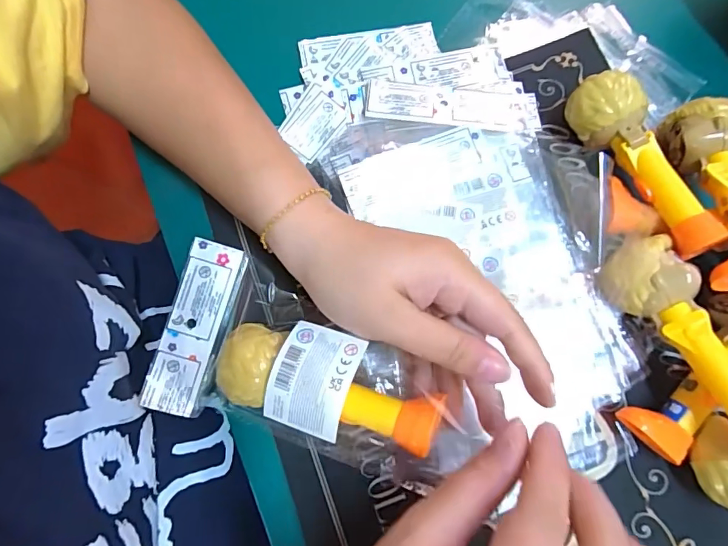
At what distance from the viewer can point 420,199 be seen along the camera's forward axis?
294 millimetres

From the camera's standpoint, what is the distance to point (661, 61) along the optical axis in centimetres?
32.7

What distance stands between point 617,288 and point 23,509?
0.300 m

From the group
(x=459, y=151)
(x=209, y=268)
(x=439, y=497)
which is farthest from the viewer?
(x=459, y=151)

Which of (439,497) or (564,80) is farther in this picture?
(564,80)

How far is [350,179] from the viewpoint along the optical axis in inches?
11.63

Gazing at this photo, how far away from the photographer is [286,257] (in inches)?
9.25

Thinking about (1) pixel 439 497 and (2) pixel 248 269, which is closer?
(1) pixel 439 497

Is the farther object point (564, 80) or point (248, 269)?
point (564, 80)

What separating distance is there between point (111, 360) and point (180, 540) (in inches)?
4.82

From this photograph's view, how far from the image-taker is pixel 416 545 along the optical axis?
0.582 ft

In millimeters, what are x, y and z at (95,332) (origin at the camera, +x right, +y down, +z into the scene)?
(-129, 28, 220)

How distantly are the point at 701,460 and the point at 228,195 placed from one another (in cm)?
29.2

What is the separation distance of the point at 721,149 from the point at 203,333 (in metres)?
0.326

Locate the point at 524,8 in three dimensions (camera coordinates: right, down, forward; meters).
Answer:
(0.121, -0.199, 0.337)

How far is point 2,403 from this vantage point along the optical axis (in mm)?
187

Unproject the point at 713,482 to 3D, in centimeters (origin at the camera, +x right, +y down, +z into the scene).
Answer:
(18.2, 10.9, 25.0)

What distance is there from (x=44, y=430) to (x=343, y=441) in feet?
0.495

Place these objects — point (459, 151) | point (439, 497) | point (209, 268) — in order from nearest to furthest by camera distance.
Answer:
1. point (439, 497)
2. point (209, 268)
3. point (459, 151)

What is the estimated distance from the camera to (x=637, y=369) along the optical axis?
0.280 metres

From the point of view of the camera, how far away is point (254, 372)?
0.236 meters

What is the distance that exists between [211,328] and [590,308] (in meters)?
0.226

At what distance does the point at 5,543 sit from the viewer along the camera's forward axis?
17.5 centimetres
